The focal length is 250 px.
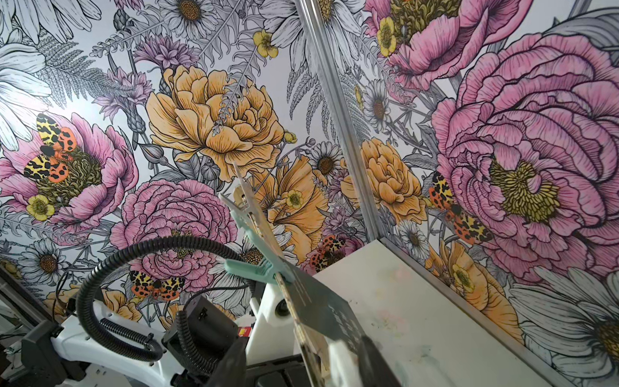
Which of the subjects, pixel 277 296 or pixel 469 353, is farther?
pixel 469 353

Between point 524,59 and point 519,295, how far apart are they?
0.37 metres

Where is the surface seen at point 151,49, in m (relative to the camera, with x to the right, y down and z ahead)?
(-0.374, -0.316, 0.593)

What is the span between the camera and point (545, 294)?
409 mm

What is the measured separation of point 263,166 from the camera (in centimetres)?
74.3

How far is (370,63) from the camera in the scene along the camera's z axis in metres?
0.57

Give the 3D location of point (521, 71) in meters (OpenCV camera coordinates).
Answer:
(0.251, -0.134, 0.316)

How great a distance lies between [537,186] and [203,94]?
0.69 meters

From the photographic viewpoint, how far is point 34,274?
2.075ft

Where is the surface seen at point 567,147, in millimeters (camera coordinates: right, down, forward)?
(297, -49, 304)

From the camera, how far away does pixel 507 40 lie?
31.6cm

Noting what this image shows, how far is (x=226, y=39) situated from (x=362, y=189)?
555 mm

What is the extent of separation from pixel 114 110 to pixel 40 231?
0.35m

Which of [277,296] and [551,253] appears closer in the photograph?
[277,296]

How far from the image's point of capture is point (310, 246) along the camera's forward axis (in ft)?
2.83

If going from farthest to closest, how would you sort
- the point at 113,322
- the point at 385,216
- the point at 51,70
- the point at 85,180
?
the point at 385,216 > the point at 85,180 > the point at 51,70 > the point at 113,322

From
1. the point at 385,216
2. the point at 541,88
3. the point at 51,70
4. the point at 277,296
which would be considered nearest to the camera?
the point at 277,296

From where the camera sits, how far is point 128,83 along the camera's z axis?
0.59m

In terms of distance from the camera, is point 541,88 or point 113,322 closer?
point 541,88

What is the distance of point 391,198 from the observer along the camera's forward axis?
2.435 feet

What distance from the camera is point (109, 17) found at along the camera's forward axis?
557mm

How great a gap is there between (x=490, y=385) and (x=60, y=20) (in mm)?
1084

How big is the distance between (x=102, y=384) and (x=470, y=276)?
0.74m
